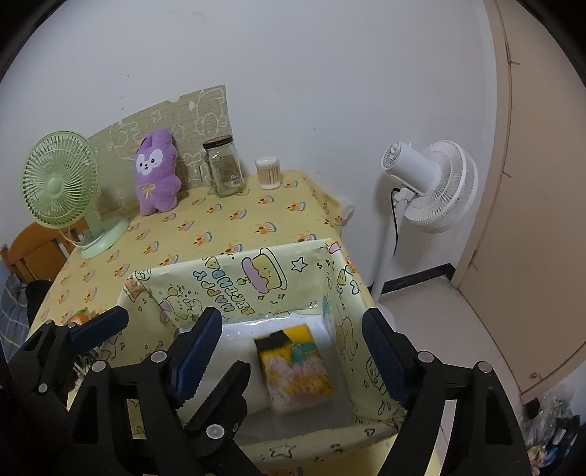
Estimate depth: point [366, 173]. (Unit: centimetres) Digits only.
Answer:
66.6
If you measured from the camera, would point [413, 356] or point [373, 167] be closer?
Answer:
point [413, 356]
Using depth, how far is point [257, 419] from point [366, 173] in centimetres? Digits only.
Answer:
70.3
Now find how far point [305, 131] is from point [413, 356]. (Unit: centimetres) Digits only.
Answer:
61.5
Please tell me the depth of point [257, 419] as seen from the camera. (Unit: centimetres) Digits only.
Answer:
14.9
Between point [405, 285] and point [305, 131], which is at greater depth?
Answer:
point [405, 285]
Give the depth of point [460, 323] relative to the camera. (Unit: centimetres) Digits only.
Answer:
89.3
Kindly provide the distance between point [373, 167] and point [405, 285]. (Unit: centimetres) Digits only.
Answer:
74.3
